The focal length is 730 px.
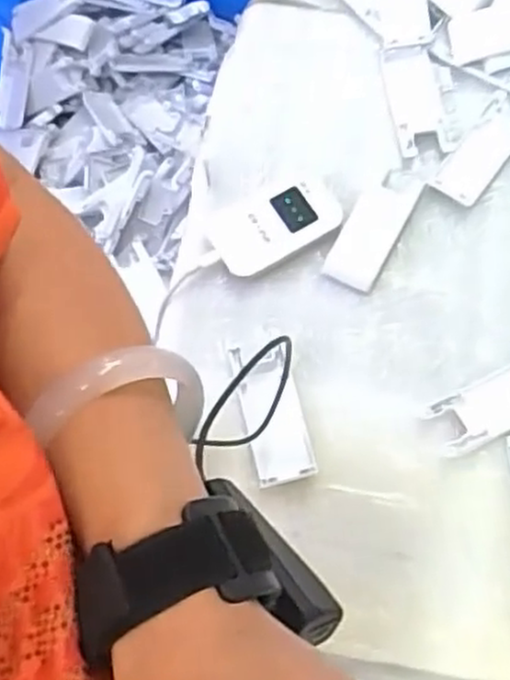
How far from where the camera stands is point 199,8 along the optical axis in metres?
0.852

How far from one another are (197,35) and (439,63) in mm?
421

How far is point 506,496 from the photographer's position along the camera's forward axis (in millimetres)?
467

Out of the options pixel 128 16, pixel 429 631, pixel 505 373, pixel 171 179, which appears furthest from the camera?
pixel 128 16

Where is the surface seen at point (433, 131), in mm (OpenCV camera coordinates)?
(143, -168, 578)

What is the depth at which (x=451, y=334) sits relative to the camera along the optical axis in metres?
0.521

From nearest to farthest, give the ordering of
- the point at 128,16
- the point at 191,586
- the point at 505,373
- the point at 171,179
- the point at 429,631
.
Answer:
the point at 191,586, the point at 429,631, the point at 505,373, the point at 171,179, the point at 128,16

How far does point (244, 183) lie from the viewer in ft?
1.895

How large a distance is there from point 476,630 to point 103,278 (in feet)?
1.051

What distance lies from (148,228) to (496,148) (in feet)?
1.146

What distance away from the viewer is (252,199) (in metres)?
0.568

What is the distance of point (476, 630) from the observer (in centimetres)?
44.8

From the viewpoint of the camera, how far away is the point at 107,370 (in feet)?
0.843

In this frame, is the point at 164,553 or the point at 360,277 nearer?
the point at 164,553

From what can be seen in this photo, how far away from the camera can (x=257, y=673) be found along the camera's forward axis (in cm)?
19.7

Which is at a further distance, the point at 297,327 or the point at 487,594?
the point at 297,327

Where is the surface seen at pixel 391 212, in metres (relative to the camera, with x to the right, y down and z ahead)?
(0.106, -0.099, 0.561)

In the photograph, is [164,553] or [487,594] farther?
[487,594]

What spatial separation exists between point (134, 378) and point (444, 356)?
311mm

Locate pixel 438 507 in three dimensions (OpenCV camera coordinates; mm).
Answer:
(119, 108, 475)

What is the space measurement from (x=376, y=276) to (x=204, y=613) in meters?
0.370

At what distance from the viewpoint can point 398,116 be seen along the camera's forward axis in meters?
0.585

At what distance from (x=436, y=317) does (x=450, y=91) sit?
0.676 feet
